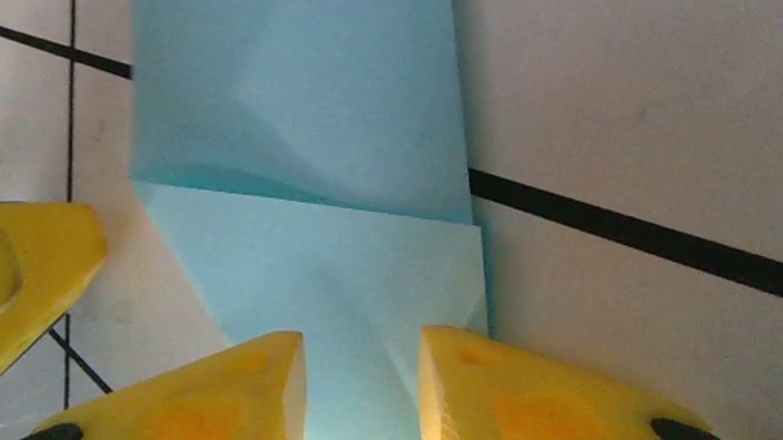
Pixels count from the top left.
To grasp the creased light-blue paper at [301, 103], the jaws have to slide left.
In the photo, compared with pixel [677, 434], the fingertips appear higher.
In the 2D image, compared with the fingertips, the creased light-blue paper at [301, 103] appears higher.
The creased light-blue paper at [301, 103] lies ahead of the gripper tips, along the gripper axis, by 4.1 centimetres.
